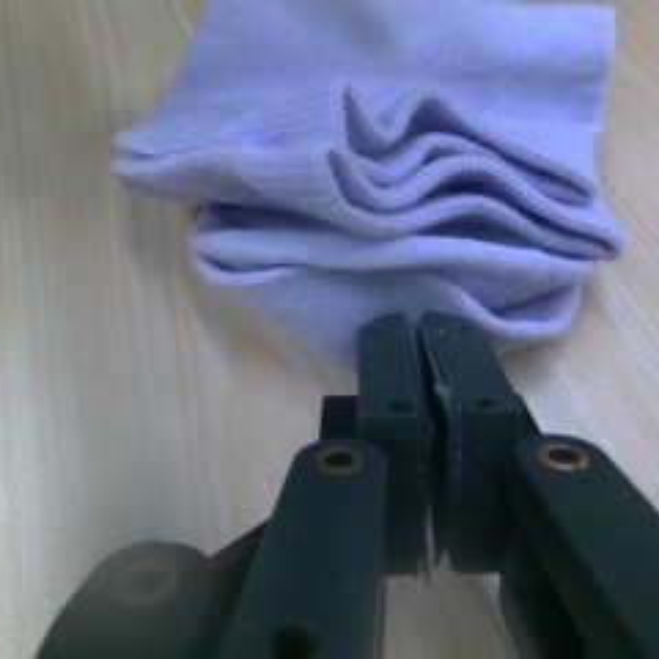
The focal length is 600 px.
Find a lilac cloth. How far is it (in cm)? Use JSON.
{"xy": [372, 130], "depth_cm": 9.0}
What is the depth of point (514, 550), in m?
0.067
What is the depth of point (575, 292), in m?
0.103
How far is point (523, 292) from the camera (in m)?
0.097
